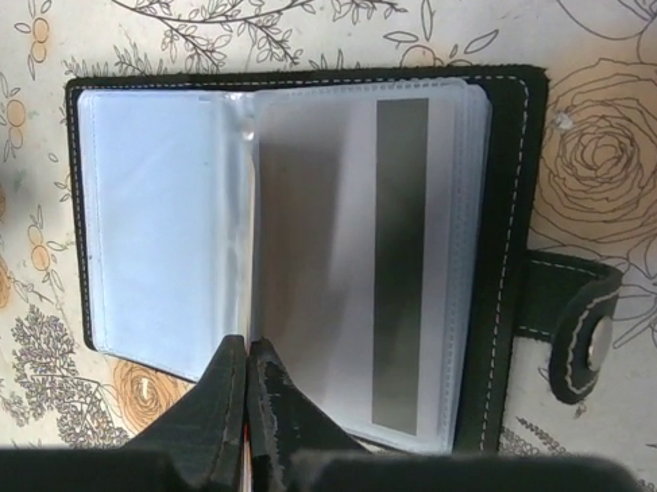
how far is it the spot at pixel (377, 406) to the spot at pixel (321, 143)
Report lengths in metres. Just the number.
Answer:
0.072
For this image, is the spot at pixel (656, 281) less than 0.25 meters away from the camera? Yes or no?
Answer:
yes
Depth of the spot at pixel (534, 437) from the viewer in metres? Just the number.
Answer:
0.152
What is the Euclidean distance between the spot at pixel (656, 281) and the spot at pixel (149, 287) in metres? Just the number.
Answer:
0.146
The spot at pixel (163, 367) is how far from the camera in metres? Just the number.
Answer:
0.202
How far is the spot at pixel (377, 406) from where the picture was taken in metres? Just the number.
Answer:
0.160
Q: distance between the spot at pixel (163, 367) and the spot at pixel (409, 241) in metres? Just the number.
Answer:
0.106
Can you tell how far the spot at pixel (321, 143) is from the camera in metres? Just the number.
Answer:
0.154
